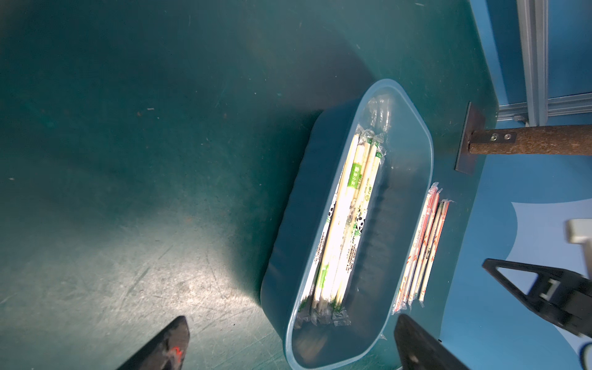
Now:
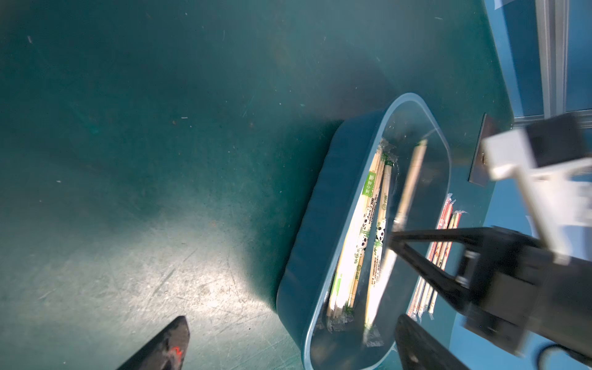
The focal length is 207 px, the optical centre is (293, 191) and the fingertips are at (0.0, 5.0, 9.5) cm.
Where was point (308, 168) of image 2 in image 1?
[289, 160]
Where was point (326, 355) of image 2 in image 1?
[313, 347]
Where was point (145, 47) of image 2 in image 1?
[101, 34]
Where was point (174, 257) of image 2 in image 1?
[148, 255]
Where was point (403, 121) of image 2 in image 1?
[383, 108]
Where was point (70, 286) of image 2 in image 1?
[33, 290]
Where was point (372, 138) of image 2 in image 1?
[348, 127]
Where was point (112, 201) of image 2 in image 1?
[75, 199]
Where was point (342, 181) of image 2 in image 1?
[321, 172]
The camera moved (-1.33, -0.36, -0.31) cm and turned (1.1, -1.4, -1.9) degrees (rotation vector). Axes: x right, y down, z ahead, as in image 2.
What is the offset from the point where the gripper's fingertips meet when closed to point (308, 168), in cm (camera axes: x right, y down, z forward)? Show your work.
Same point in image 1: (289, 160)
Lens distortion: small
With the camera's turn undone = (289, 160) rotated by (-1.1, 1.4, 1.9) degrees = (295, 164)
Disparity in x = 295 − 308 = -13 px
Pixels from centre = 295 − 293 = 2 px
Depth = (focal length × move right − pixels from centre × move ahead) / disparity = (207 × (-1.33) − 2 × (-0.31)) / (-13) = (-275.31 − (-0.62)) / (-13) = -274.69 / (-13) = 21.1 cm
Right of the camera ≈ 1.6 cm
Down from the camera ≈ -2.1 cm
From the fingertips = (right, down, depth) − fingertips = (1.6, -2.1, 21.1) − (0.0, 5.0, 9.5) = (1.6, -7.1, 11.6) cm
If I closed now, would that point be between the fingertips? no
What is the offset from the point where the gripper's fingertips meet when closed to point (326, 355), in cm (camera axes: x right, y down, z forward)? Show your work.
Same point in image 1: (313, 347)
Lens distortion: small
With the camera's turn undone = (313, 347) rotated by (-1.1, 1.4, 1.9) degrees = (313, 354)
Disparity in x = 313 − 326 = -13 px
Pixels from centre = 313 − 293 = 20 px
Depth = (focal length × move right − pixels from centre × move ahead) / disparity = (207 × (-1.33) − 20 × (-0.31)) / (-13) = (-275.31 − (-6.2)) / (-13) = -269.11 / (-13) = 20.7 cm
Right of the camera ≈ 3.4 cm
Down from the camera ≈ 15.4 cm
From the fingertips = (right, down, depth) − fingertips = (3.4, 15.4, 20.7) − (0.0, 5.0, 9.5) = (3.4, 10.4, 11.2) cm
If I closed now, would that point be between the fingertips? no
